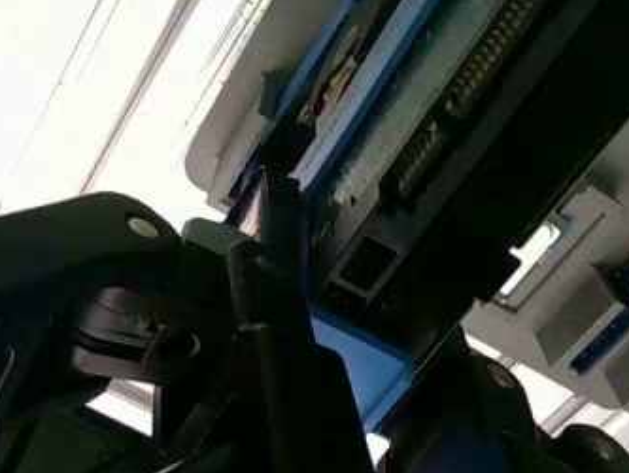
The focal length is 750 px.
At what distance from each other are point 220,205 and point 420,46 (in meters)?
0.13

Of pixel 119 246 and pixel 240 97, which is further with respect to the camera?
pixel 240 97

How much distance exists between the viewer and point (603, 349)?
0.27 metres

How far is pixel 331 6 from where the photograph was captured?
23.9cm

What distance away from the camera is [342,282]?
12.6 cm

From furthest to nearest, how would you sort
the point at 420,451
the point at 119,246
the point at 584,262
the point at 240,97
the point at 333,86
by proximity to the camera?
1. the point at 584,262
2. the point at 240,97
3. the point at 333,86
4. the point at 420,451
5. the point at 119,246

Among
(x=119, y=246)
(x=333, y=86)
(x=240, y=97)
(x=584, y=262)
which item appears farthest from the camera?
(x=584, y=262)

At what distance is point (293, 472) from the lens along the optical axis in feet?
0.24

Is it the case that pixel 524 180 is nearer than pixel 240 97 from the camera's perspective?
Yes

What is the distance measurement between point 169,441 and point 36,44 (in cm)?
19.2

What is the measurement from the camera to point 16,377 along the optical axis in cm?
9.1

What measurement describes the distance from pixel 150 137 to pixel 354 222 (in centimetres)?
15.9

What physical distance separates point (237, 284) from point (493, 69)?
49 mm

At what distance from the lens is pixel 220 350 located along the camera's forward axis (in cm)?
10.9

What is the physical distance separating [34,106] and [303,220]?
6.29 inches

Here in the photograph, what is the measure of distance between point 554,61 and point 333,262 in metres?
0.05

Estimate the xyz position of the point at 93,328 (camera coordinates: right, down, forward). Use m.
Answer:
(-0.031, 0.013, 0.102)

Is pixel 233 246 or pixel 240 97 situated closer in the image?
pixel 233 246

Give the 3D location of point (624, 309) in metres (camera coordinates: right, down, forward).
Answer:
(0.109, 0.026, 0.267)

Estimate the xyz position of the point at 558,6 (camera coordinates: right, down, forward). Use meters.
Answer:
(0.033, -0.031, 0.107)

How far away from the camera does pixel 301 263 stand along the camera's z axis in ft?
0.41

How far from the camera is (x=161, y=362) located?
0.349 ft

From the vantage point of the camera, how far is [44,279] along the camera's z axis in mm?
89
